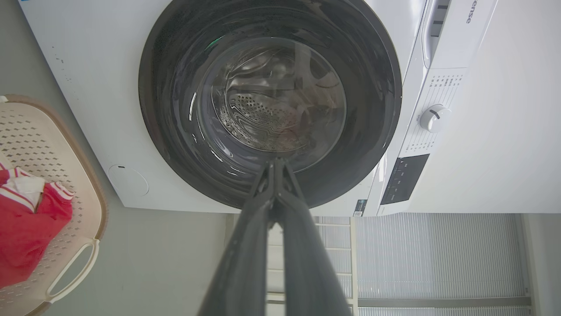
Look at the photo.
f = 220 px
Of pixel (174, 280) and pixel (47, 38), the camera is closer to pixel (47, 38).
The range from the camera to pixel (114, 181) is 58.6 cm.
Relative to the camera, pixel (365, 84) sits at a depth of 38.3 cm.
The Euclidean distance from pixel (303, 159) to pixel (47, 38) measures 57.6 cm.
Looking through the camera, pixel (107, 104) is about 45.8 cm away.
